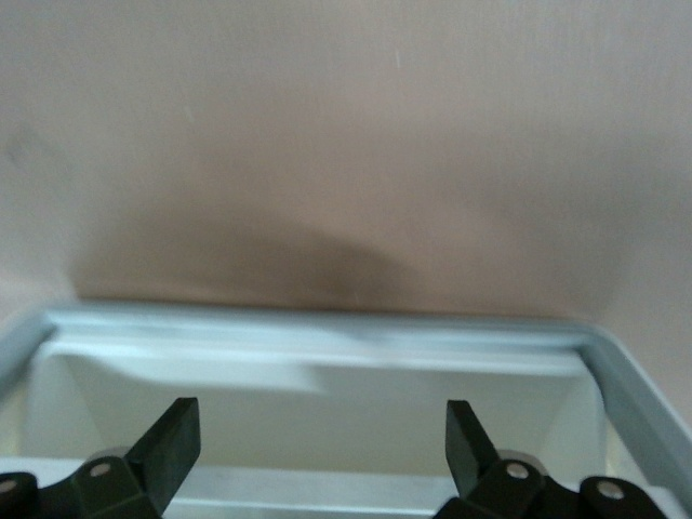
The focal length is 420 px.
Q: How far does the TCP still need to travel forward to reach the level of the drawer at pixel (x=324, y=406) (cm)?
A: roughly 4.9 cm
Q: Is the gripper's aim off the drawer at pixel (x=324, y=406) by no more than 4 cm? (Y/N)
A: Y
